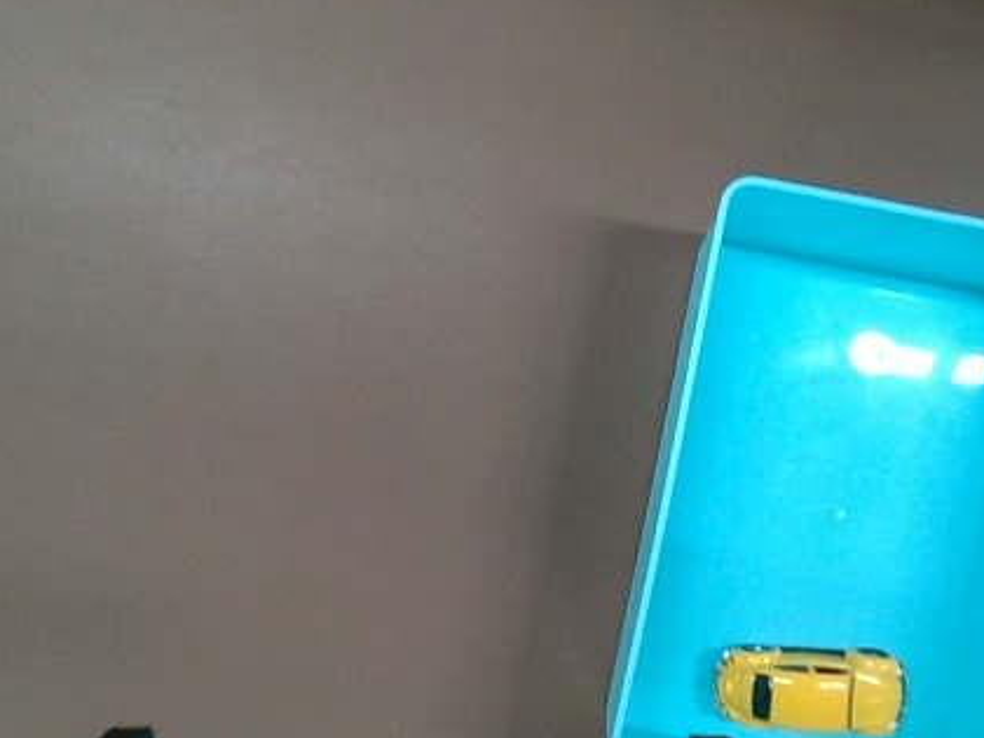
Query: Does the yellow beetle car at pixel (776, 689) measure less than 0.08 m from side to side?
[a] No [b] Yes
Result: b
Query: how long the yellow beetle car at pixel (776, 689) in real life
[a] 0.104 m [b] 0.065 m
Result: a
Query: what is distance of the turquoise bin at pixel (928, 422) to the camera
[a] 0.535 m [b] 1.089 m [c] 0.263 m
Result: a
